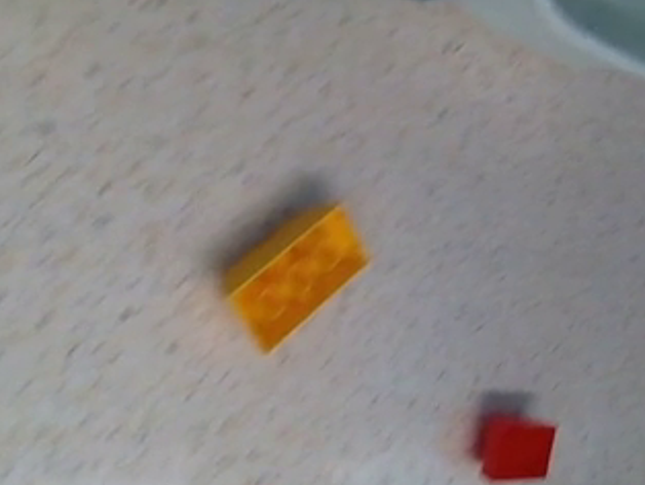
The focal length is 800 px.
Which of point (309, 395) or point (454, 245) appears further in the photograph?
point (454, 245)

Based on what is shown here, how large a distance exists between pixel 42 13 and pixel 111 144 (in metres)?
0.050

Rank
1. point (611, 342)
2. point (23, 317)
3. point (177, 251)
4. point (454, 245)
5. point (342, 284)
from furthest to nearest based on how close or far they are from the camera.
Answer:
point (611, 342), point (454, 245), point (342, 284), point (177, 251), point (23, 317)

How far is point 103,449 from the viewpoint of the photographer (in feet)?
1.019

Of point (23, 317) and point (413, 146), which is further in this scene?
point (413, 146)

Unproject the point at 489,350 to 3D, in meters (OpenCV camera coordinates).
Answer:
(0.092, 0.059, 0.432)

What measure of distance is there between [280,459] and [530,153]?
21.2 centimetres

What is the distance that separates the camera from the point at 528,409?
0.458m

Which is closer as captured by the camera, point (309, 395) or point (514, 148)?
point (309, 395)

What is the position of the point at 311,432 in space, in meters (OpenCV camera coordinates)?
(-0.005, 0.087, 0.367)

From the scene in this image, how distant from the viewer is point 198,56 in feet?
1.037

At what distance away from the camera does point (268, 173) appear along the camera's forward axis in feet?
1.115

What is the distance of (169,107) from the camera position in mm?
312

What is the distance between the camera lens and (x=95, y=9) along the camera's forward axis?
0.292 m

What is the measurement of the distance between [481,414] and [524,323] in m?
0.057

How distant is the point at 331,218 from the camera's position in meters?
0.338

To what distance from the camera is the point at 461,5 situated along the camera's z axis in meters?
0.386

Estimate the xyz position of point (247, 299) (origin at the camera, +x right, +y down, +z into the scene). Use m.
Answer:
(-0.029, 0.022, 0.319)

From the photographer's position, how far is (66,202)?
29.4 cm

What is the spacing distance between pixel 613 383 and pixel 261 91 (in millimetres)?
315

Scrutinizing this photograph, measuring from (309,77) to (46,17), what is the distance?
4.29 inches

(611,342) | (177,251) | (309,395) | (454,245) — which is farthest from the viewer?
(611,342)

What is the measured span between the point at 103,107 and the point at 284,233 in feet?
0.282
